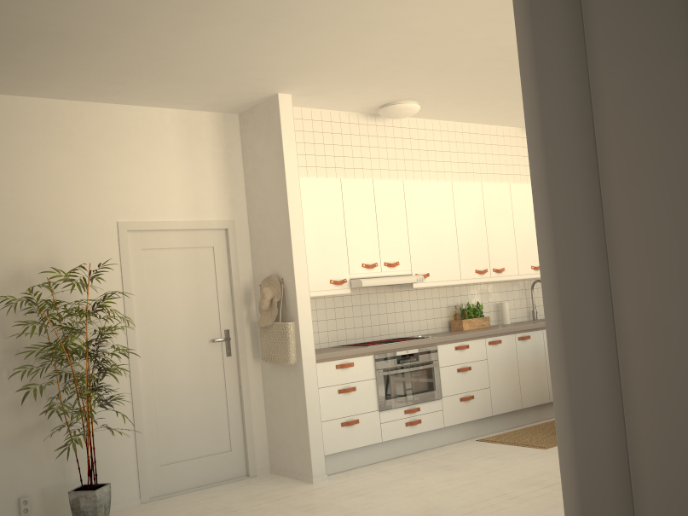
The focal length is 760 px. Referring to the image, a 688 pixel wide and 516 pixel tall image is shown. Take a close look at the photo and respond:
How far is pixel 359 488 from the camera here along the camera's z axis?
524 centimetres

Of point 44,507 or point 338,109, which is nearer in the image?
point 44,507

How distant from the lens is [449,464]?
5.73 metres

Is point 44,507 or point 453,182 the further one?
point 453,182

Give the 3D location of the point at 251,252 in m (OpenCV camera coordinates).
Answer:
(-0.74, -0.05, 6.07)

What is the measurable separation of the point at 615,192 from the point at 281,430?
551 centimetres

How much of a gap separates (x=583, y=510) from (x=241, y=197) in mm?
5628

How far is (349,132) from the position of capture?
640 centimetres

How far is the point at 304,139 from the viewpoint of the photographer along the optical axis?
20.1 ft

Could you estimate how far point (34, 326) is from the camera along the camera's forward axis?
4620 mm

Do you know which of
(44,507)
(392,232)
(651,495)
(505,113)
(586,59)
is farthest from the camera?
(505,113)

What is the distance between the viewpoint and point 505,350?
693 cm

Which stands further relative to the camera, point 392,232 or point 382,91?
point 392,232

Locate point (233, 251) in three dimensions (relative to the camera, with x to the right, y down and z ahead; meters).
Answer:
(-0.88, -0.05, 5.98)

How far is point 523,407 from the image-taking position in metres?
7.00

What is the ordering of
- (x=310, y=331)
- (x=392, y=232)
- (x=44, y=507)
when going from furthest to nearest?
(x=392, y=232)
(x=310, y=331)
(x=44, y=507)

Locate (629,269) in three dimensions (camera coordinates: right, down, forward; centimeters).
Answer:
(20, 1, 52)

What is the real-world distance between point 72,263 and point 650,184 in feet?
17.0

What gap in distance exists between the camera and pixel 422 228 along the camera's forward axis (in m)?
6.78

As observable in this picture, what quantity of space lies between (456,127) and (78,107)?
346 centimetres

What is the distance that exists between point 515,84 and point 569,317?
227 inches

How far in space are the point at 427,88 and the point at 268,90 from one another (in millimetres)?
1259

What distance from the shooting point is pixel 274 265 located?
5811mm
